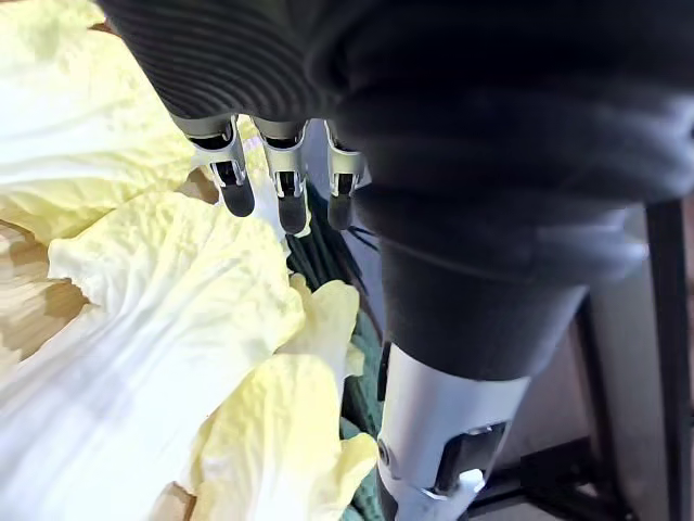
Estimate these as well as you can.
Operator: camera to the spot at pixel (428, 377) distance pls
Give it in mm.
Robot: 67 millimetres.
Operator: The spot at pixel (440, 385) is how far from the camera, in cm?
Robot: 6.7 centimetres.
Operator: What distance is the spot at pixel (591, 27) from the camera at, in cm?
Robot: 4.0 centimetres.
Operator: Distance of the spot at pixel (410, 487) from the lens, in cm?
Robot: 8.0 centimetres.
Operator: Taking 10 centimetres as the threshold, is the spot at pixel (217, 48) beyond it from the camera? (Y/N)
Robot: N.
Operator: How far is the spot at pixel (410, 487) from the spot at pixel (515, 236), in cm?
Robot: 6.6 centimetres.
